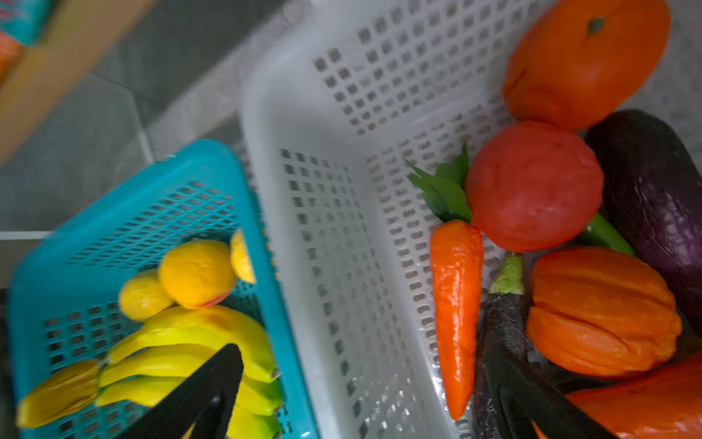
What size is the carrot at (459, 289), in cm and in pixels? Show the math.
Physical size ≈ 12.5 cm
Opposite edges: (454, 220), (468, 401)
Size in pixels = sqrt((468 - 454)^2 + (401 - 220)^2) = 182 px
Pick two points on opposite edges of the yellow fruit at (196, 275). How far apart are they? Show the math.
Physical size ≈ 5.6 cm
Opposite edges: (188, 242), (205, 306)
Size in pixels = sqrt((205 - 188)^2 + (306 - 242)^2) = 66 px
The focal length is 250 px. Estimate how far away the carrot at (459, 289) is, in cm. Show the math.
Depth = focal length * physical size / size in pixels = 250 * 12.5 / 182 = 17.2 cm
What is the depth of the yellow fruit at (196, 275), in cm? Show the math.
Depth = focal length * physical size / size in pixels = 250 * 5.6 / 66 = 21.2 cm
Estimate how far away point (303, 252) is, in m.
0.14
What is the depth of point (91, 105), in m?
0.37
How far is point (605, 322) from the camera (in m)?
0.12
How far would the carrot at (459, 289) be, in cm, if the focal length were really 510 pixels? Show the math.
Depth = focal length * physical size / size in pixels = 510 * 12.5 / 182 = 35.0 cm
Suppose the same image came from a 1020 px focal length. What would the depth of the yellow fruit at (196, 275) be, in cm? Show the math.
Depth = focal length * physical size / size in pixels = 1020 * 5.6 / 66 = 86.5 cm
